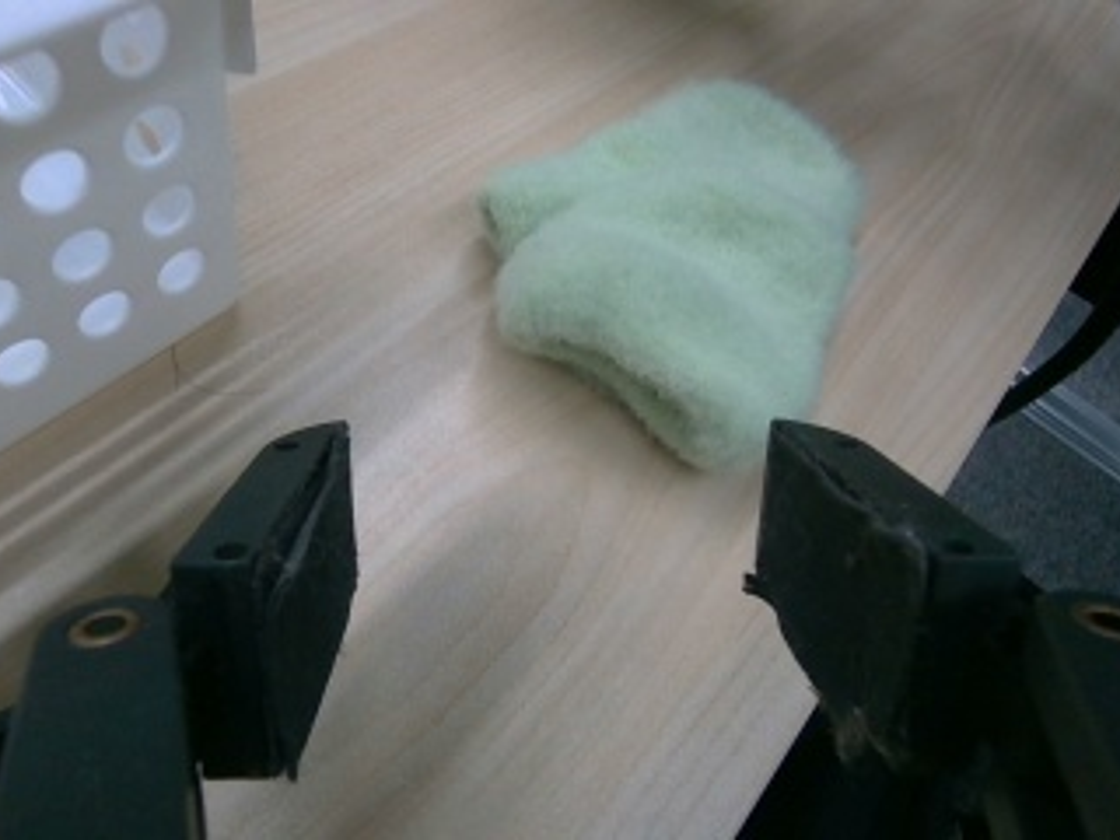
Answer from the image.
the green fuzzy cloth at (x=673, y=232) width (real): 7.6 cm
